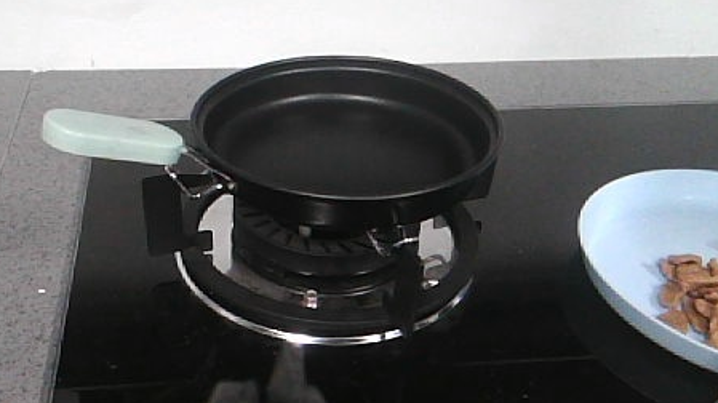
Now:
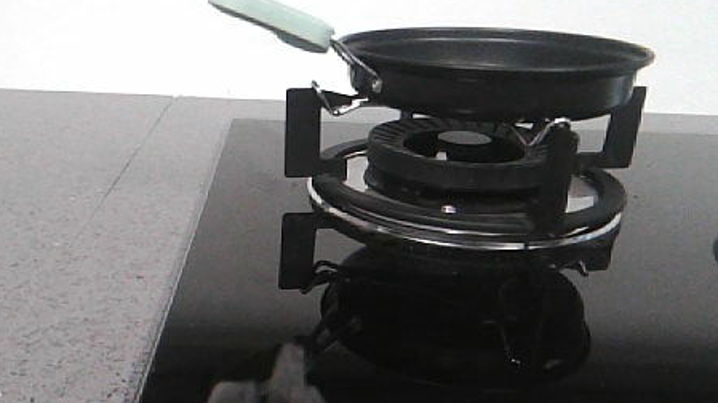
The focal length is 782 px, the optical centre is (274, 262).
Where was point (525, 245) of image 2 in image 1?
[382, 336]
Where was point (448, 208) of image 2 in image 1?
[311, 296]
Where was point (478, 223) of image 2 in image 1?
[338, 320]
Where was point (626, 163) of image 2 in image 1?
[485, 191]
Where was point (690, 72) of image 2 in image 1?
[562, 20]
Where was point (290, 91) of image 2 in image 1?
[144, 183]
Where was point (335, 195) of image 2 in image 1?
[201, 279]
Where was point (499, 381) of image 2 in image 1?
out of view
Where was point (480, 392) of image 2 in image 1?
out of view
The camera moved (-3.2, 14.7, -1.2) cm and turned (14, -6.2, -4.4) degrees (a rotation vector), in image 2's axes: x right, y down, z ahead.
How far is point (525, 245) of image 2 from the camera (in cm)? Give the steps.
Match in image 1: (382, 336)
Lens distortion: small
Without the rotation = (382, 336) rotated by (-14, 6.2, 4.4) degrees = (465, 554)
Parallax in y = 554 - 245 = 309 px
Pixels from centre = 554 - 262 = 292 px
Depth = (focal length * move down - pixels from centre * move ahead) / parallax = (782 * 14.7 - 292 * (-1.2)) / 309 = (11495.4 - (-350.4)) / 309 = 11845.8 / 309 = 38.3 cm
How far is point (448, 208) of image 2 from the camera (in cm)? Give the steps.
Match in image 1: (311, 296)
Lens distortion: small
Without the rotation = (311, 296) rotated by (-14, 6.2, 4.4) degrees = (390, 501)
Parallax in y = 501 - 208 = 293 px
Pixels from centre = 501 - 262 = 239 px
Depth = (focal length * move down - pixels from centre * move ahead) / parallax = (782 * 14.7 - 239 * (-1.2)) / 293 = (11495.4 - (-286.8)) / 293 = 11782.2 / 293 = 40.2 cm
